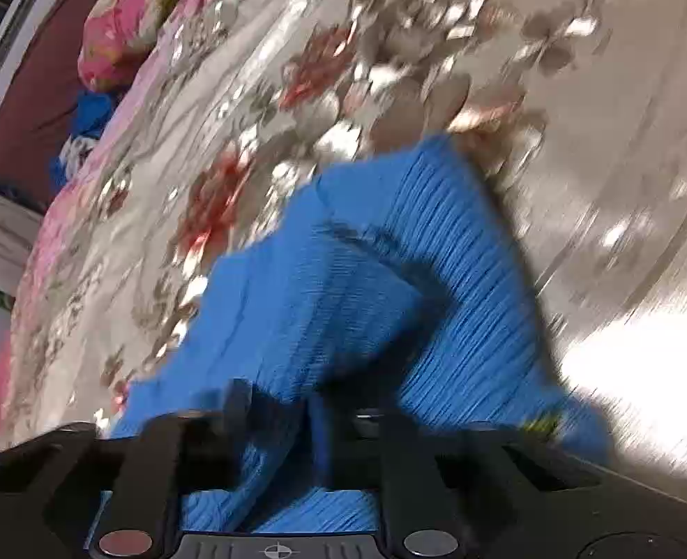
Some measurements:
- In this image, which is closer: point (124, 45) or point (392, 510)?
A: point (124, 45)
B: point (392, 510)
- B
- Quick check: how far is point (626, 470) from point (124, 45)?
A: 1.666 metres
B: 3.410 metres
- A
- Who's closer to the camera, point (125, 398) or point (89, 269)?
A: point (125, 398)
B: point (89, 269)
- A
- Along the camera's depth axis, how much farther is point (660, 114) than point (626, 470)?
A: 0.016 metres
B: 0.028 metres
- B
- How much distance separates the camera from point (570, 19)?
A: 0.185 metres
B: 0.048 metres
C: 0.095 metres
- A
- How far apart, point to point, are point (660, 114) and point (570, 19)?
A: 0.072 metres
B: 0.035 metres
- A
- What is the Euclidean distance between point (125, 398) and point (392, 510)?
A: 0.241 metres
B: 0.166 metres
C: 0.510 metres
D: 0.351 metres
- D
